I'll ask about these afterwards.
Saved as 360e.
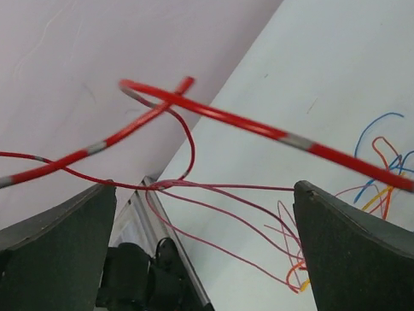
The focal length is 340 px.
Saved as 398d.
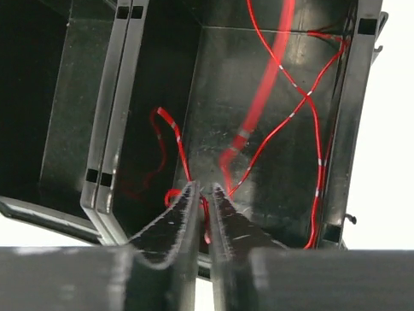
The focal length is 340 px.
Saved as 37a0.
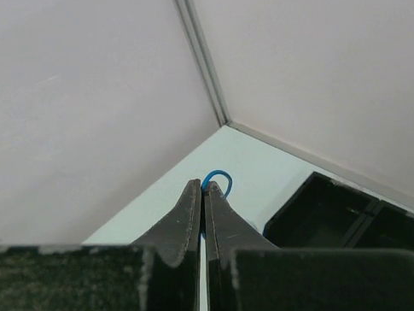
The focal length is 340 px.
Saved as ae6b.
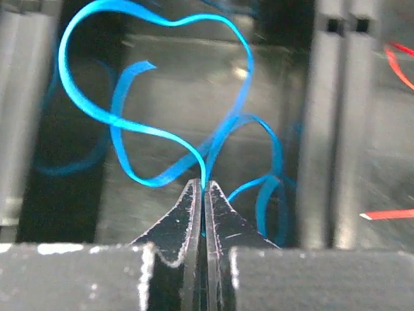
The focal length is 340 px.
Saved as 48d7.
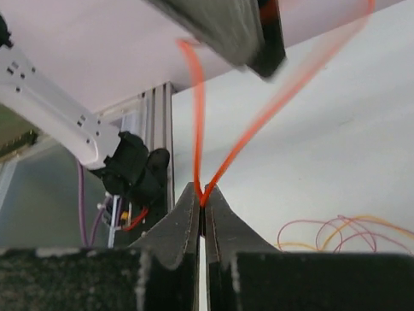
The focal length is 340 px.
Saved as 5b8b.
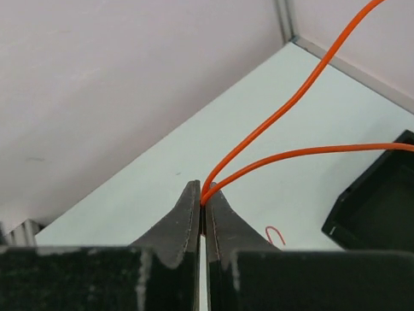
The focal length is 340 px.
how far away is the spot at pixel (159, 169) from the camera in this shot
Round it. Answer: 68 centimetres
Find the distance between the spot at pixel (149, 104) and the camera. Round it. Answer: 71 centimetres
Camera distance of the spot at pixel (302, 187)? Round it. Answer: 56 centimetres
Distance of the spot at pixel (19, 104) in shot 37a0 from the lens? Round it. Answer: 60 centimetres
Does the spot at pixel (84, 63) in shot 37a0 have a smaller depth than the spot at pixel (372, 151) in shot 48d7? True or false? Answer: false
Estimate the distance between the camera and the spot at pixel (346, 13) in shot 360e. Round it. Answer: 52 centimetres
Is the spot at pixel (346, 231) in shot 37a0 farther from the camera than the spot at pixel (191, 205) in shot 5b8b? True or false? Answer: true
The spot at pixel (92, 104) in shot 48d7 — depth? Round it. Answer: 85 centimetres
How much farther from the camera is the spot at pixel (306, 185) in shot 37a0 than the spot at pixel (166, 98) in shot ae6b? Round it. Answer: 39 centimetres
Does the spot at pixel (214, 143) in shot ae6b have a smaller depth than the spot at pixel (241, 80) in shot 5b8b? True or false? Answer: true
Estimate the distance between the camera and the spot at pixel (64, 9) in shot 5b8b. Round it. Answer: 51 centimetres
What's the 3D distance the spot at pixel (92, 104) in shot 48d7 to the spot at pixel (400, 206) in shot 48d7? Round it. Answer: 71 centimetres
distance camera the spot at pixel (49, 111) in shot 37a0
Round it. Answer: 64 centimetres
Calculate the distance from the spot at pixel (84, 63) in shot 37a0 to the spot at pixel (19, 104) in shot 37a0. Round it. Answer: 14 centimetres
